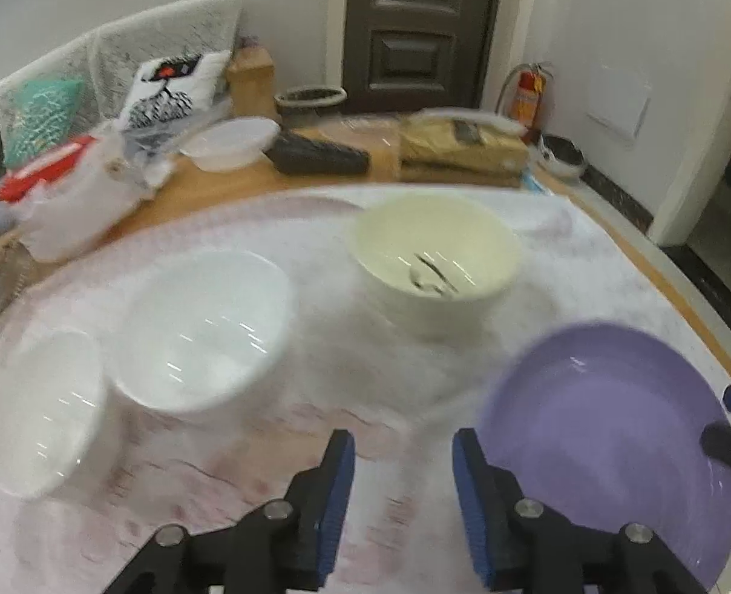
In this picture, how far from the camera is the spot at pixel x=581, y=443 in centimetres? Leave out the unit.

18.8

Roughly how far is the spot at pixel x=184, y=163 from the larger white bowl at x=203, y=327 in the actual scene in centimetres? Leave out the unit.

37.0

Can you tell if the cream bowl at x=436, y=261 is more than 13 cm away from the camera?

yes

